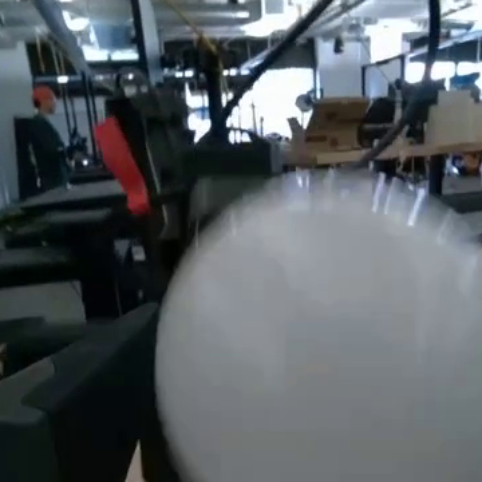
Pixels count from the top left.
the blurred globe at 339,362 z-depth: 6.8 centimeters
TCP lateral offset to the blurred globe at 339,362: Right 0.4 centimeters
